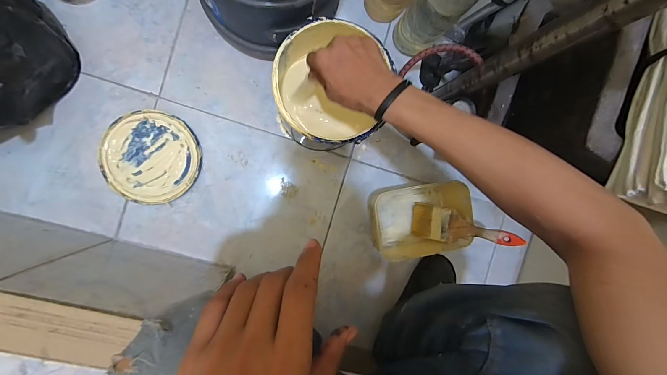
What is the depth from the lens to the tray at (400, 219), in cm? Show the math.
Edges: (371, 221), (473, 221)
Physical size parallel to the image plane ≈ 22.0 cm
Size in the image = 473 - 371 = 102 px
Focal length ≈ 300 px
Distance from the camera = focal length * physical size / size in the image = 300 * 22.0 / 102 = 64.7 cm
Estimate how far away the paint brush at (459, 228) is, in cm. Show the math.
Edges: (412, 217), (526, 243)
Physical size parallel to the image plane ≈ 24.0 cm
Size in the image = sqrt((526 - 412)^2 + (243 - 217)^2) = 117 px
Distance from the camera = focal length * physical size / size in the image = 300 * 24.0 / 117 = 61.5 cm
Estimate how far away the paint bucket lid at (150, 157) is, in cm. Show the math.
Edges: (98, 157), (202, 157)
Physical size parallel to the image plane ≈ 20.4 cm
Size in the image = 202 - 98 = 104 px
Distance from the camera = focal length * physical size / size in the image = 300 * 20.4 / 104 = 58.8 cm
